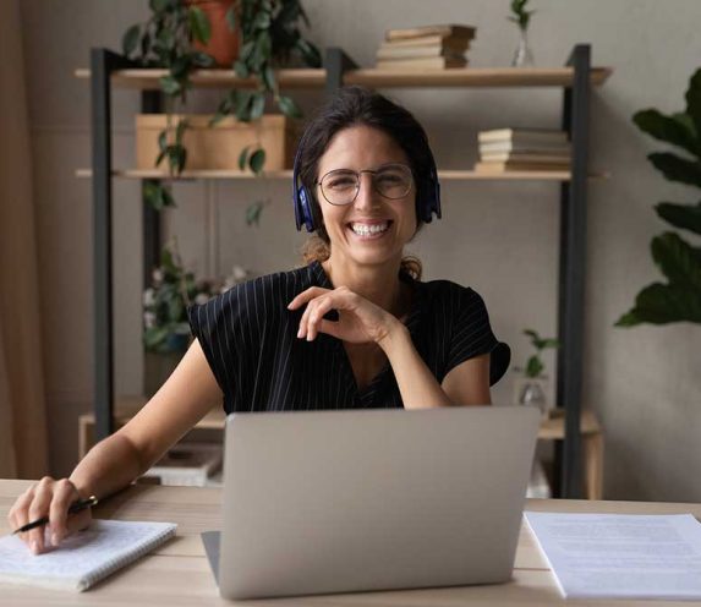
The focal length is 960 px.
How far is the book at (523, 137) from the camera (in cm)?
296.1
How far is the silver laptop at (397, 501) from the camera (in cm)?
99.3
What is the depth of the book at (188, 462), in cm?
317.8
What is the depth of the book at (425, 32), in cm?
296.1
